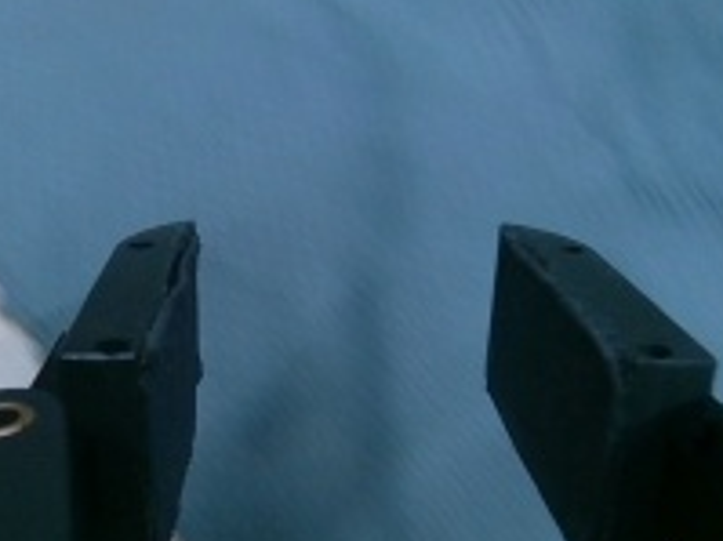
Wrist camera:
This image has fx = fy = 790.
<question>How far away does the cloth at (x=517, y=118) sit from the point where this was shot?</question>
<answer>The depth is 6.4 inches.</answer>
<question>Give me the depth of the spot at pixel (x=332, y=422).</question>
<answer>That's 5.1 inches.</answer>
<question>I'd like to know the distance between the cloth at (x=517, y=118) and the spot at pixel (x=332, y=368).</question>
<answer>~2.6 inches</answer>
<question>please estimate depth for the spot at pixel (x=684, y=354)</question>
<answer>Roughly 2.9 inches.</answer>
